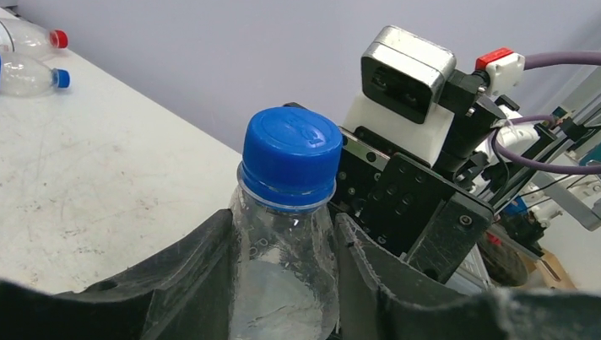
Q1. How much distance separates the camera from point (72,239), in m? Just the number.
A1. 0.437

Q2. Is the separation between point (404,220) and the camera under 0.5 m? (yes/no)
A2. yes

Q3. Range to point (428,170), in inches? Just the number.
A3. 7.9

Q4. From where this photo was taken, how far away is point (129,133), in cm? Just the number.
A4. 62.9

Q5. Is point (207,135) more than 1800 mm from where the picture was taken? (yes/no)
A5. no

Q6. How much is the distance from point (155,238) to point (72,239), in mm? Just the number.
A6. 102

